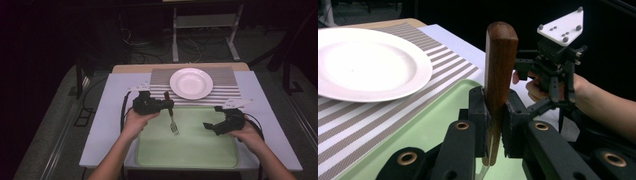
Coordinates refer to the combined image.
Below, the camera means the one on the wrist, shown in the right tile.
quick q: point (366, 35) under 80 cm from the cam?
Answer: Yes.
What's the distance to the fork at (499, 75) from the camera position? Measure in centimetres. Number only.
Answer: 7.5
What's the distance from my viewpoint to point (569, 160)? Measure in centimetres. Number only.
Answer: 5.1
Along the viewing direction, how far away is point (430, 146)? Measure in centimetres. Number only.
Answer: 24.2
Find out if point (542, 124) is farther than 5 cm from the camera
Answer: Yes.
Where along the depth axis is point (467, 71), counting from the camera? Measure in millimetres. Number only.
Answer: 436
